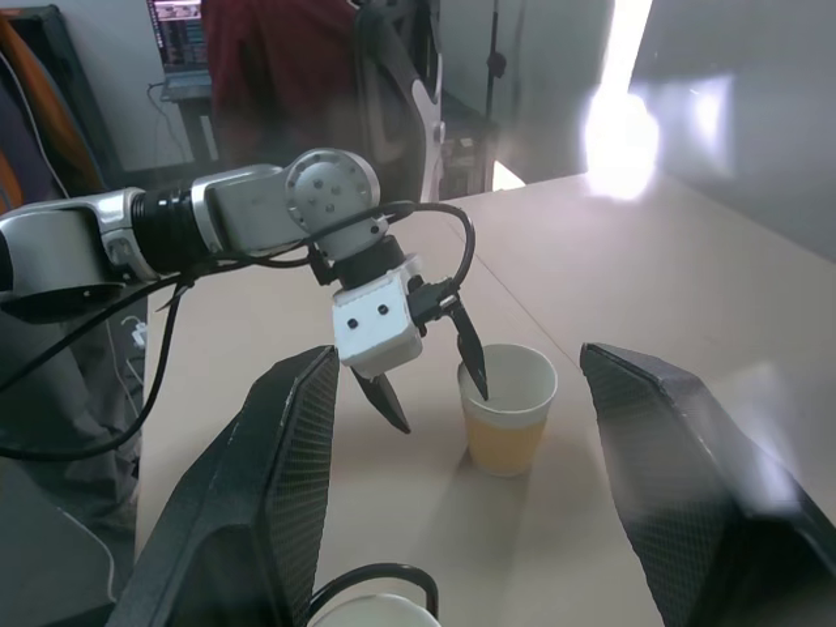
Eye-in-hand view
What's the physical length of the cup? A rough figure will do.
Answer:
About 10 cm.
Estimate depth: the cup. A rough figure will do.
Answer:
About 34 cm.
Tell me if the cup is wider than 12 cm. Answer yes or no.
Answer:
No.
